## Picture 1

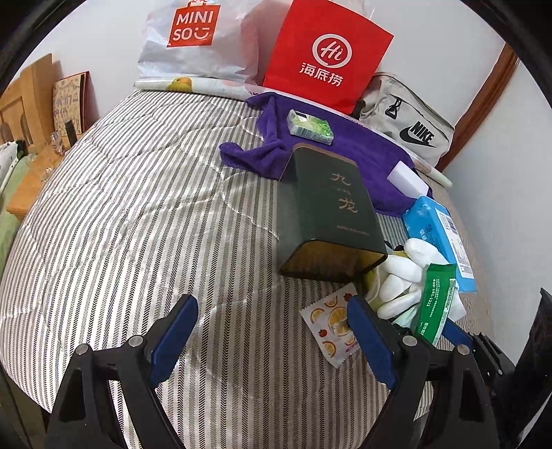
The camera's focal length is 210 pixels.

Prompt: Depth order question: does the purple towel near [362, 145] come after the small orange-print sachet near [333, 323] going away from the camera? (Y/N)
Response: Y

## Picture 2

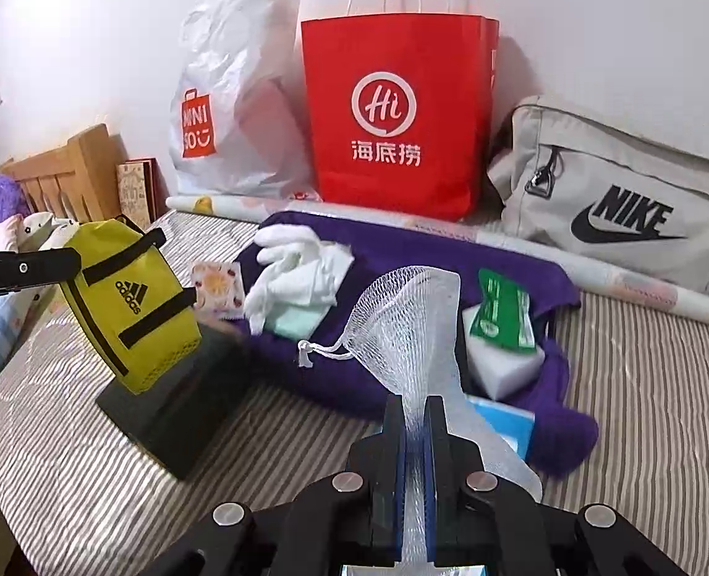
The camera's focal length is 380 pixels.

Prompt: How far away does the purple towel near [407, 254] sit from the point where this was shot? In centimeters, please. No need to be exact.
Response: about 42 cm

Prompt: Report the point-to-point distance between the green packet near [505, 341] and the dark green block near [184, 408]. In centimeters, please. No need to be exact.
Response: about 25 cm

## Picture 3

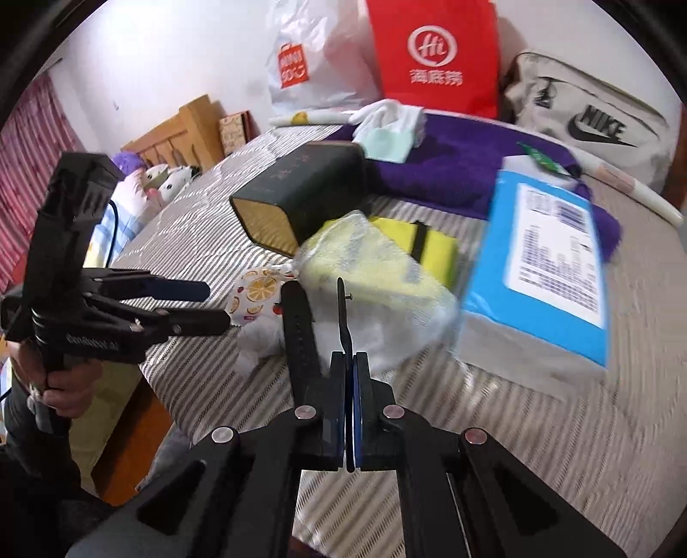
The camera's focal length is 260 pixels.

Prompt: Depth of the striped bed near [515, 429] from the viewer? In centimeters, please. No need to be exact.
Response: about 12 cm

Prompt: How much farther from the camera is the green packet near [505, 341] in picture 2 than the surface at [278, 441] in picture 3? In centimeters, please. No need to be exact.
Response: 21 cm

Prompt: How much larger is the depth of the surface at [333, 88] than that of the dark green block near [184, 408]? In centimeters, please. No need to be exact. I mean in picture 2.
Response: about 20 cm

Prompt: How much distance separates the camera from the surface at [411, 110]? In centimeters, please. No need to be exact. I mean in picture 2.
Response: about 42 cm

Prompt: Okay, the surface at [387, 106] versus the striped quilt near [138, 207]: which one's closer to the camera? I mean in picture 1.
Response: the striped quilt near [138, 207]

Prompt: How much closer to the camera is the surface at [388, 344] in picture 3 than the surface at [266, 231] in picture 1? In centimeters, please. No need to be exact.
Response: 4 cm

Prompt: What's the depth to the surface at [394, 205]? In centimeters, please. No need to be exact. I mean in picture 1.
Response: about 28 cm

